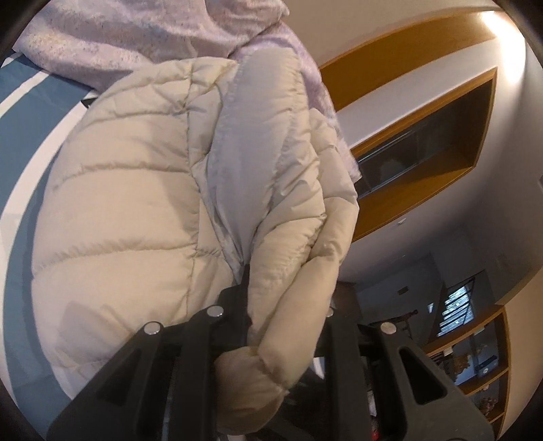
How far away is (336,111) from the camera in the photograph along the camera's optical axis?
0.569 meters

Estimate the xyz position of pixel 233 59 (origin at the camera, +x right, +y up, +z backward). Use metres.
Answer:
(-0.073, 0.323, -0.319)

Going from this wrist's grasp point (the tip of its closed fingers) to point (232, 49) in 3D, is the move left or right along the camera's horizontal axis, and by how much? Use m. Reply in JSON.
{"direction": "left", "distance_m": 0.073}

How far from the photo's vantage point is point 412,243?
2.315 metres

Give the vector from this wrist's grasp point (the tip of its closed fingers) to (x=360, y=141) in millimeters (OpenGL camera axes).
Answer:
(347, 343, -576)

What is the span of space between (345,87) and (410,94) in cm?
30.1

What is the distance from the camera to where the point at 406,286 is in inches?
151.09

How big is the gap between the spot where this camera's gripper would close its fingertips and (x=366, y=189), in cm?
169.7

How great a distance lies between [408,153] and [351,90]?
112.6 cm

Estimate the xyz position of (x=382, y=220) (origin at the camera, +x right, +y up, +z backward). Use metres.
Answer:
(0.894, 0.007, -1.496)

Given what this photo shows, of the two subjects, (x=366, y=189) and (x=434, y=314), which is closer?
(x=366, y=189)

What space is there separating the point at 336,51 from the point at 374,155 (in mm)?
988

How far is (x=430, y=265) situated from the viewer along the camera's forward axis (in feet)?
11.848

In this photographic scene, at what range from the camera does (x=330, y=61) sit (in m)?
0.423

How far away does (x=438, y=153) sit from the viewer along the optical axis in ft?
4.269

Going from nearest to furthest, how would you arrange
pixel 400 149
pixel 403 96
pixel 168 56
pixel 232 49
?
pixel 168 56 → pixel 232 49 → pixel 403 96 → pixel 400 149

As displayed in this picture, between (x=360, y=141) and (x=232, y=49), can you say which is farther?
(x=360, y=141)

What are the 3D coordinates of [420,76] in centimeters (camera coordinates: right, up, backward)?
(53.2, 51.3, -45.3)

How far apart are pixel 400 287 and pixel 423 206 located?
3.465 meters

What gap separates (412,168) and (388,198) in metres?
0.366

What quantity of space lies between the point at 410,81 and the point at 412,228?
1727mm

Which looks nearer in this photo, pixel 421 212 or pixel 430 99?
pixel 430 99

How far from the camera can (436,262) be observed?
11.611 feet

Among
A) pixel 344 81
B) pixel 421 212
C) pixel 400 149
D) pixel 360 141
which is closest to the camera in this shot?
pixel 344 81

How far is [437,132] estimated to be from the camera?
111.0 centimetres

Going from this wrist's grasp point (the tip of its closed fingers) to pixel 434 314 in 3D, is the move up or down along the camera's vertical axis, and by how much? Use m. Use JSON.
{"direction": "down", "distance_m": 2.028}

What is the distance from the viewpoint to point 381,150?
120.8 centimetres
